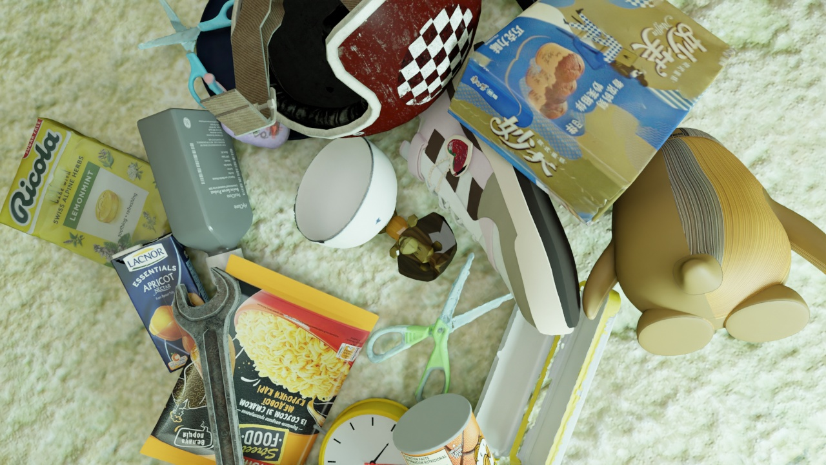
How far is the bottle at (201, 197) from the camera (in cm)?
59.6
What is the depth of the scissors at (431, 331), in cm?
60.6
